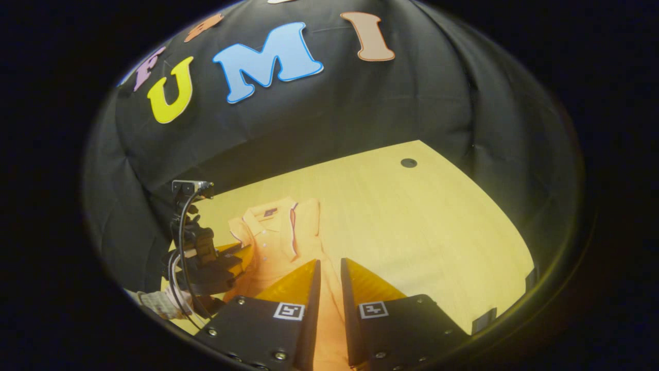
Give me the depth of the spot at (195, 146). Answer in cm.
48.6 cm
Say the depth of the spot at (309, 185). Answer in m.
0.534 m
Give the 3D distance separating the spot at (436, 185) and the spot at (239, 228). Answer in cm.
57.2 cm
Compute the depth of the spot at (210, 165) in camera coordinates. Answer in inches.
21.7 in
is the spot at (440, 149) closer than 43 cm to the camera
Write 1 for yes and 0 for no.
0
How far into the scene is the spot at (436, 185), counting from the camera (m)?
0.391 m
